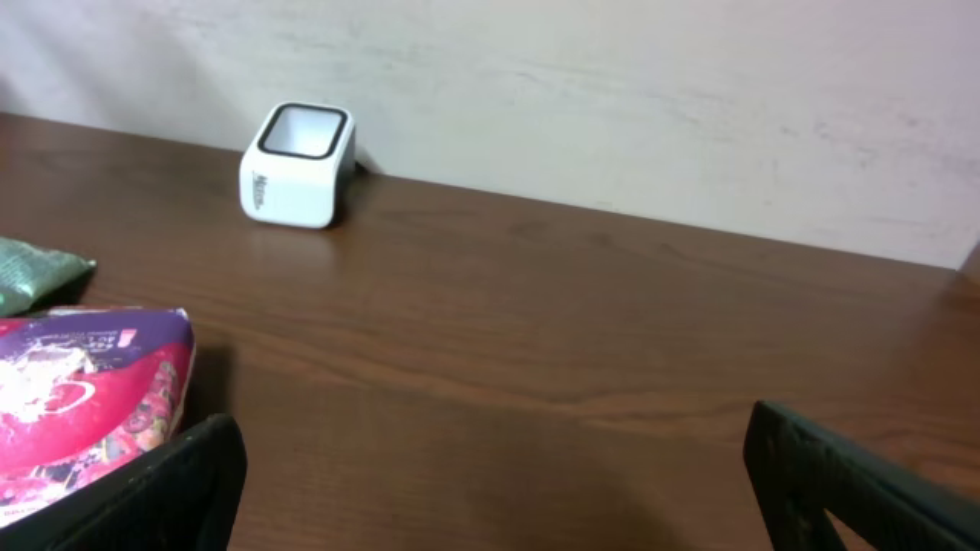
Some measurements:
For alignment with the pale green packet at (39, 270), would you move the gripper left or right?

left

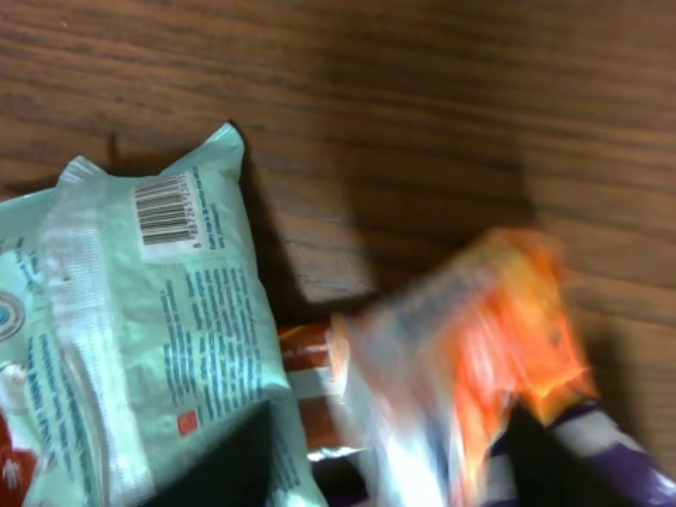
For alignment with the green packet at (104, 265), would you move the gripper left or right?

left

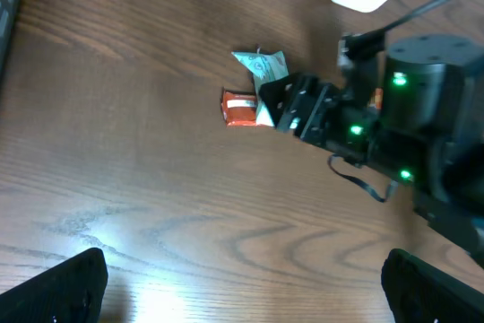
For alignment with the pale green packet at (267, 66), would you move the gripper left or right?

right

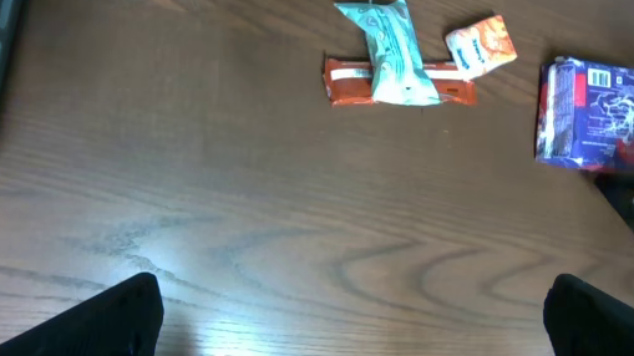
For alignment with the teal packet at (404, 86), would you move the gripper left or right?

right

